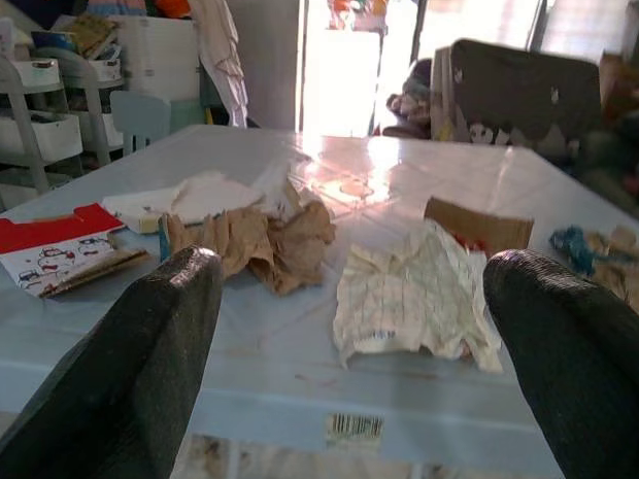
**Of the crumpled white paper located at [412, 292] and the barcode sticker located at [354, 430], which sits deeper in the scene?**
The crumpled white paper.

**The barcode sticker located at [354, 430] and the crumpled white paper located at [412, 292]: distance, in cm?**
10.5 cm.

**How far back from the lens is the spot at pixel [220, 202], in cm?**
46.3 cm.

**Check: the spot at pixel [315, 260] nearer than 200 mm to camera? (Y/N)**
N.

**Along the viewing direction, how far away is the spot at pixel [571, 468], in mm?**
74 mm.

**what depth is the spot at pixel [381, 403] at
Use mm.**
231 mm.

